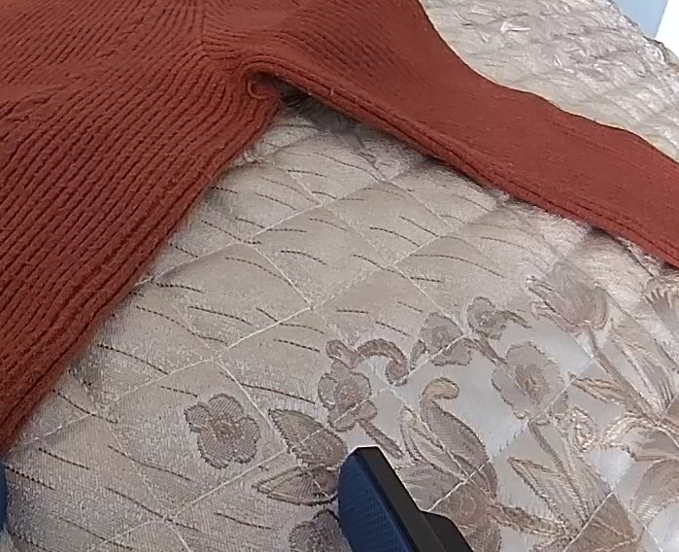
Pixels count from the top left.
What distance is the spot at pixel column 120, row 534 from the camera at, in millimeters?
106mm
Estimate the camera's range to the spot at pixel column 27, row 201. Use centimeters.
15.3cm
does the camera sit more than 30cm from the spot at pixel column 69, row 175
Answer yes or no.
No
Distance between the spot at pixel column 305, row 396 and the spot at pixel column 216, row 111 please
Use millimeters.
112mm
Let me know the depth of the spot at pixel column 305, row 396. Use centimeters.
14.0cm
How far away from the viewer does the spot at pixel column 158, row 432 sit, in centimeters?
12.4cm
